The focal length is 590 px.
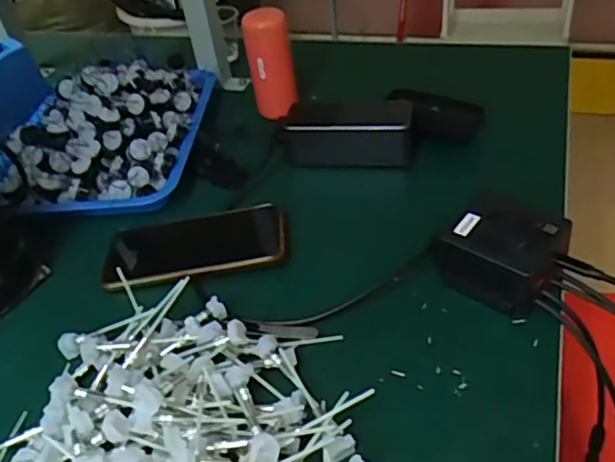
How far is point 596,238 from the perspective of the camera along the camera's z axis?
1730 mm

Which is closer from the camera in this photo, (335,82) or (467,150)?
(467,150)

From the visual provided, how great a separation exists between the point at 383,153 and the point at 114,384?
0.35m

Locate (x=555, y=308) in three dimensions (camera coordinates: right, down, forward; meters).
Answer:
(0.186, 0.058, 0.439)

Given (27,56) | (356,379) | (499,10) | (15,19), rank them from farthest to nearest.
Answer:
(499,10), (15,19), (27,56), (356,379)

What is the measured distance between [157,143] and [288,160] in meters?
0.14

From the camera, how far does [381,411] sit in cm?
39.2

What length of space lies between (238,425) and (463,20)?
2.11 m

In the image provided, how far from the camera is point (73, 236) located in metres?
0.56

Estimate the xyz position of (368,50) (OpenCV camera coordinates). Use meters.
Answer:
(0.092, -0.273, 0.887)

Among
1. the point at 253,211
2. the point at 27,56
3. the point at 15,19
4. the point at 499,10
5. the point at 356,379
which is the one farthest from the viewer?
the point at 499,10

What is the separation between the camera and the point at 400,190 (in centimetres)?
61.1

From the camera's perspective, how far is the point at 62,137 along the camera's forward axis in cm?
60.9

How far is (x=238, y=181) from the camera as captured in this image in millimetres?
625

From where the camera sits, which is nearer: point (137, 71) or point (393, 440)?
point (393, 440)

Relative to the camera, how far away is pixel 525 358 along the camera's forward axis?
418mm

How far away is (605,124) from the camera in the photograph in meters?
2.25

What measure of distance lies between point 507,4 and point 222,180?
70.29 inches

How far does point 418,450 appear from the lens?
1.214 ft

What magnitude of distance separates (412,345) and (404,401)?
0.05m

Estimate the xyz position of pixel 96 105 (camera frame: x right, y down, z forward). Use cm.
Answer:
(-22.0, -13.1, 61.2)

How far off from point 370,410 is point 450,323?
0.10 meters

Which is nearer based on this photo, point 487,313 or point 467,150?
point 487,313
